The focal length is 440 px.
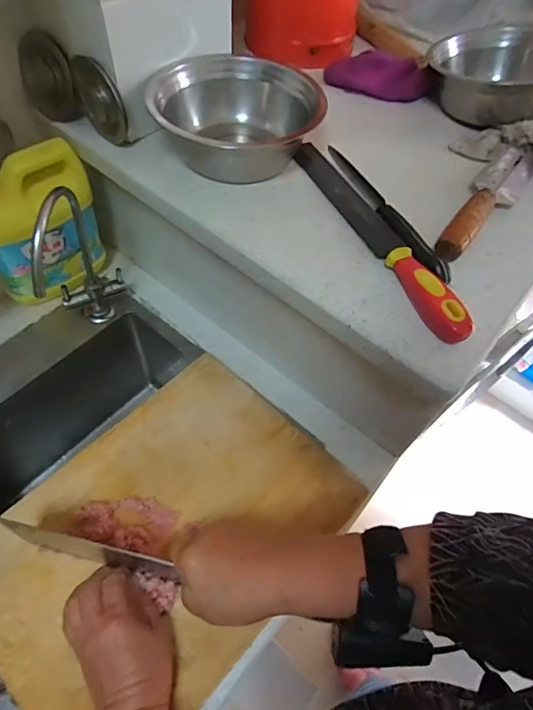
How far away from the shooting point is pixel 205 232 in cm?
43.3

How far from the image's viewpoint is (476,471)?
1647 mm

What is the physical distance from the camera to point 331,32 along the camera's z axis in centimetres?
60.5

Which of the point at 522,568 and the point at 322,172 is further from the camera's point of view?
the point at 322,172

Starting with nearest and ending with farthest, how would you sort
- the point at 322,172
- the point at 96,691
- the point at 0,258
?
the point at 96,691, the point at 322,172, the point at 0,258

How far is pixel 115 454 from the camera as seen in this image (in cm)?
51.9

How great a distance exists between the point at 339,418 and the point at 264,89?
39.0cm

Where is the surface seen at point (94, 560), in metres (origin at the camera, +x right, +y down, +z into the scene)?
(-0.177, 0.212, 0.455)

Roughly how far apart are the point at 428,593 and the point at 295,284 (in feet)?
0.857

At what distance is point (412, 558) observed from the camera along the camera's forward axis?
302 mm

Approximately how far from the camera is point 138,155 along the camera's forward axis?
0.490m

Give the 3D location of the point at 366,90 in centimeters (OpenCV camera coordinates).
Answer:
(13.1, -34.8, 58.3)

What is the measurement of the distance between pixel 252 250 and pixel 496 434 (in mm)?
1445

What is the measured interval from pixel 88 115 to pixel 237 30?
297 millimetres

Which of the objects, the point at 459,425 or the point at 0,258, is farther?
the point at 459,425

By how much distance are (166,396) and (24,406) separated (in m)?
0.269

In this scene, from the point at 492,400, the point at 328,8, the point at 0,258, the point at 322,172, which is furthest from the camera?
the point at 492,400

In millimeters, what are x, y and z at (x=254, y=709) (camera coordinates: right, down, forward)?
(-25, 779, 971)

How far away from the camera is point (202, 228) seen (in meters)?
0.431

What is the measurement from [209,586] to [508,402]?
1.406m

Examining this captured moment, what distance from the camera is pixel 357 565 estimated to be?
1.022 feet

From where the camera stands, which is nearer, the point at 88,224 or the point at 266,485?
the point at 266,485

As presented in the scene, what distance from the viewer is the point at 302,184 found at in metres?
0.472
